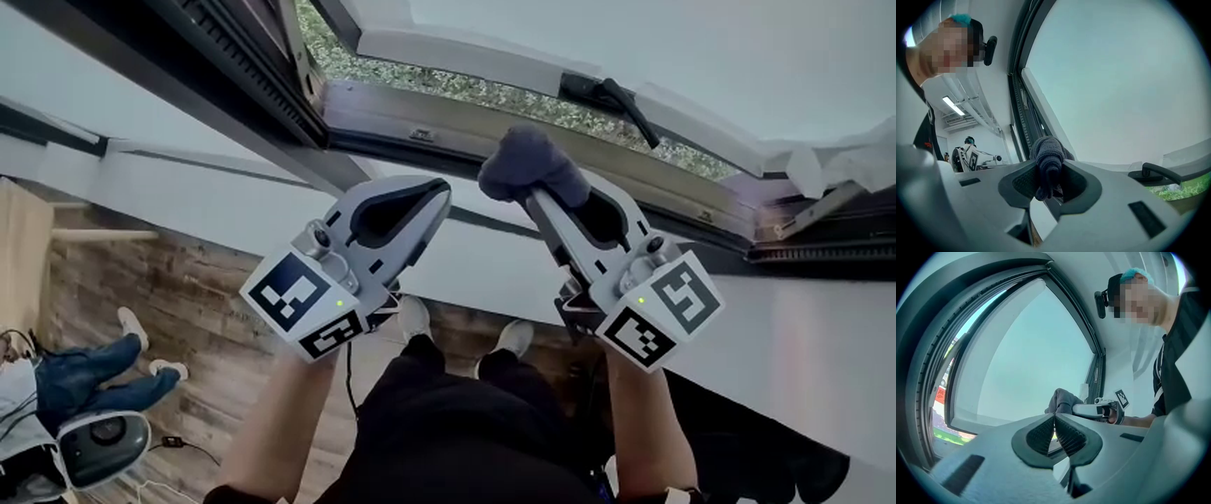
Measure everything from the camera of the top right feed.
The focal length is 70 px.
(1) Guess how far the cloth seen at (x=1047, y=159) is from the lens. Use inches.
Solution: Around 3.3 inches.
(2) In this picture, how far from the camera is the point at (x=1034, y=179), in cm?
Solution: 8.2 centimetres.
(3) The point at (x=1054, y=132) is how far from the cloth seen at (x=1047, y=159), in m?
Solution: That's roughly 0.358 metres.
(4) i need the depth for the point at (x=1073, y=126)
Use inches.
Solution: Depth: 12.7 inches.
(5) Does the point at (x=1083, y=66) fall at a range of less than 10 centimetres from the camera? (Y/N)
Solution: N
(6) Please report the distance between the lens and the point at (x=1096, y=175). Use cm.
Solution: 5.7 centimetres from the camera.
